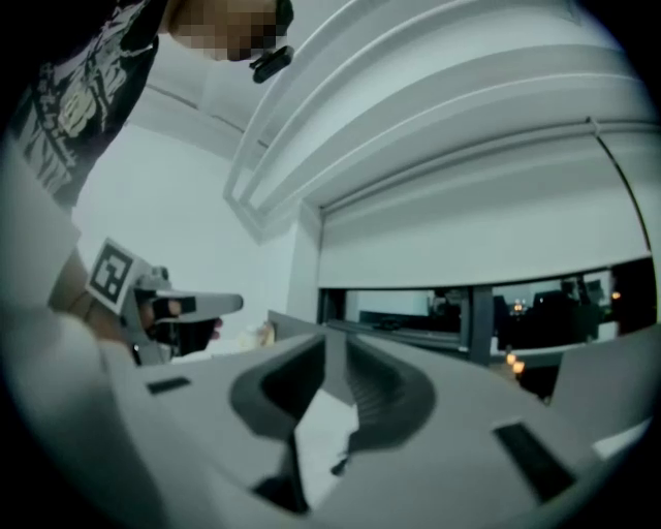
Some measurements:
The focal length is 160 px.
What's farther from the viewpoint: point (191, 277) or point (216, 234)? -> Farther: point (216, 234)
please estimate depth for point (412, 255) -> I'd say 63.9 centimetres.
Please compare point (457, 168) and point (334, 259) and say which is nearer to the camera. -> Point (457, 168), it seems.
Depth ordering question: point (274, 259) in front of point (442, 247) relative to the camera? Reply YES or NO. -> NO.
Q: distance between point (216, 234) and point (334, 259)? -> roughly 119.2 centimetres
